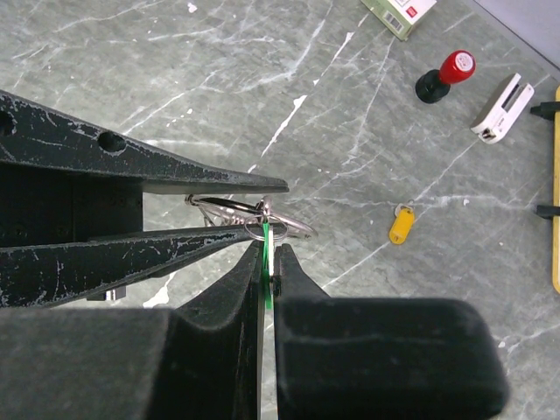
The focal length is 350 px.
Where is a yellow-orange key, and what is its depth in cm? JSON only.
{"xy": [403, 223], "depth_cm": 44.1}
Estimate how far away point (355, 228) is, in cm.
43.4
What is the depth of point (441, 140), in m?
0.470
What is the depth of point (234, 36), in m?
0.434
